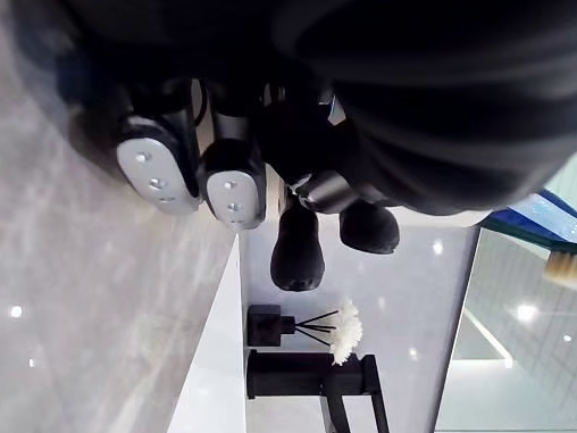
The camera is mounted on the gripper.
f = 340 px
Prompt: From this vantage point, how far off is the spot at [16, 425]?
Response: 6.9 centimetres.

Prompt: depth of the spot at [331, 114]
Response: 9.0 centimetres.

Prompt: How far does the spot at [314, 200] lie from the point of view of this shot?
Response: 9.9 centimetres.

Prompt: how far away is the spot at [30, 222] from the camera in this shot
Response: 6.8 centimetres.

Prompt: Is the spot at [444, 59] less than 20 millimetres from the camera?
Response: No.

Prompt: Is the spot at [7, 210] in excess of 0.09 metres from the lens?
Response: No.

